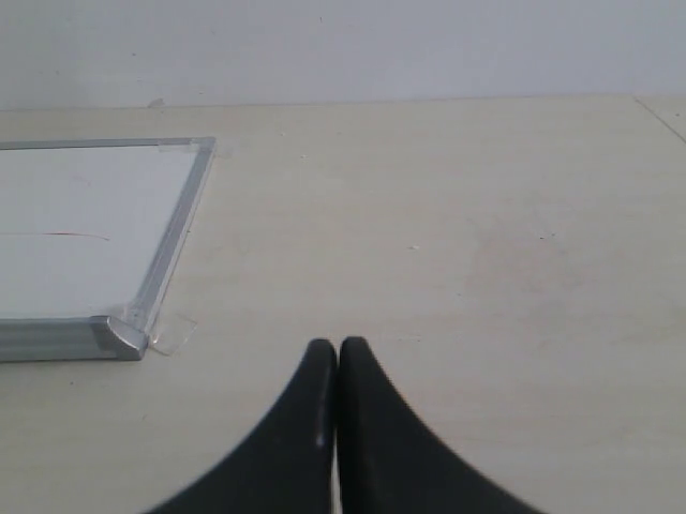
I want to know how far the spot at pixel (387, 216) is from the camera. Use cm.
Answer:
44.8
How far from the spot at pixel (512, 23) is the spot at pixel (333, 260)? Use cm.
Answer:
38.6
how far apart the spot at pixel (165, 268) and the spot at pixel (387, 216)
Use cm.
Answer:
18.3
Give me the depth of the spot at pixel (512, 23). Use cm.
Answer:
60.6
